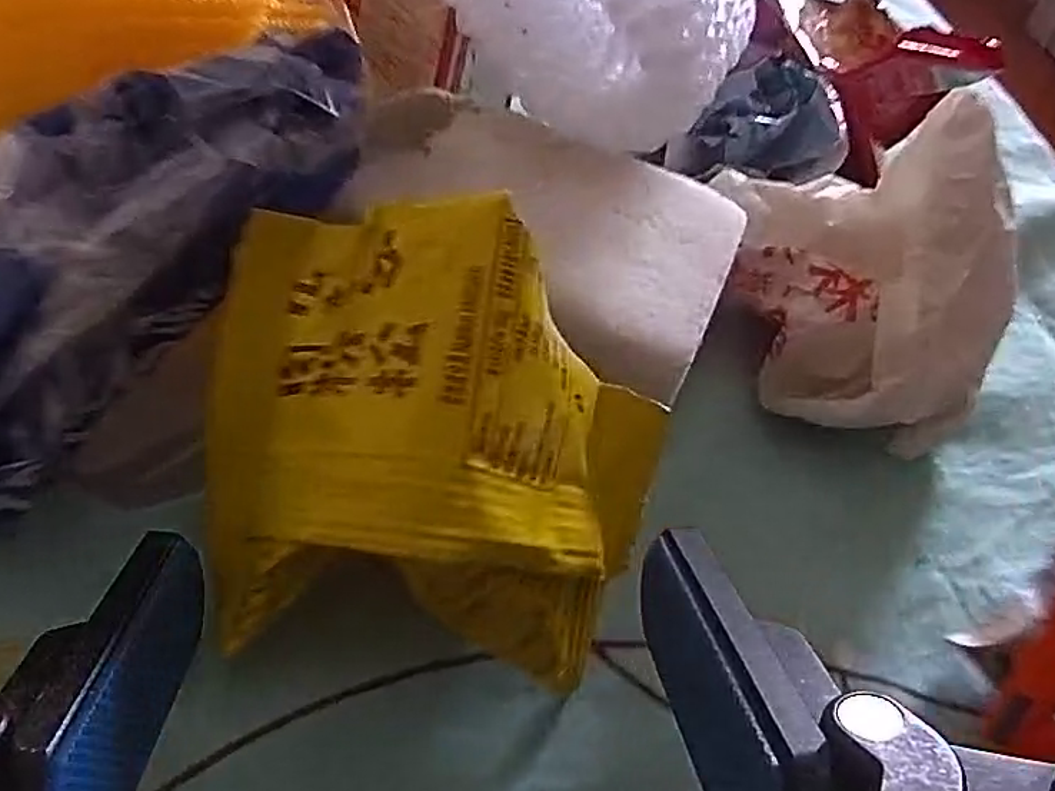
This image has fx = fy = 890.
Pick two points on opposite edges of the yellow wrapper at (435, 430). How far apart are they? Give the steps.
Real size ≈ 6.4 cm
Edge pixels: (210, 403), (656, 457)
Size in the image = √((656 − 210)² + (457 − 403)²) = 449 px
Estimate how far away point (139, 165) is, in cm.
12.0
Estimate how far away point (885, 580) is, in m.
0.147
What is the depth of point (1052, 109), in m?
1.596
